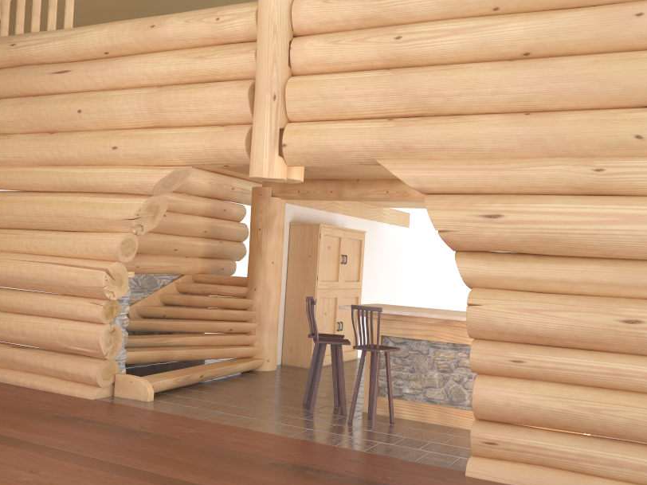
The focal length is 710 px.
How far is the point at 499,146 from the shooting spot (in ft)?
20.3

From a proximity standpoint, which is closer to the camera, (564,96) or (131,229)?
(564,96)

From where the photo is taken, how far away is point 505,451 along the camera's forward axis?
19.7ft

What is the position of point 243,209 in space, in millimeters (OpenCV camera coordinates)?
(-1449, -604, 12826)

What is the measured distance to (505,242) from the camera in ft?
20.0

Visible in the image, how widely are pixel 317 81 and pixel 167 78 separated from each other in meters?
2.03

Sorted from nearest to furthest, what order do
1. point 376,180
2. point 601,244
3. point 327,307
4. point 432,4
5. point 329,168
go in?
1. point 601,244
2. point 432,4
3. point 329,168
4. point 376,180
5. point 327,307

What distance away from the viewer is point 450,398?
26.3ft

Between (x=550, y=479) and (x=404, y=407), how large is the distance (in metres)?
2.62

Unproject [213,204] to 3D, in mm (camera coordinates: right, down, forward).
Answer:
(-1865, -649, 12066)

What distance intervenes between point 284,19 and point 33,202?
13.3 ft

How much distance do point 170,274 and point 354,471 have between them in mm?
6172

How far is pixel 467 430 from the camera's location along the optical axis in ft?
25.6

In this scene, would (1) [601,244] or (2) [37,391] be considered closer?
(1) [601,244]

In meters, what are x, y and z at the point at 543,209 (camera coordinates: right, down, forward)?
(1.84, -0.27, 5.93)

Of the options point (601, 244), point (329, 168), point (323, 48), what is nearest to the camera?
point (601, 244)

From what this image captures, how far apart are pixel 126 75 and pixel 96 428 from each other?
4.06m

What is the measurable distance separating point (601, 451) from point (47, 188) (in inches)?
276

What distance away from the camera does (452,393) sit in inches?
315

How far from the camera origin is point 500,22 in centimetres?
631

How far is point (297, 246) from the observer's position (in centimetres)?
1187

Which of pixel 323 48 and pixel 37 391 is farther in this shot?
pixel 37 391

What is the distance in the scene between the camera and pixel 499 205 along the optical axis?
6.11 meters
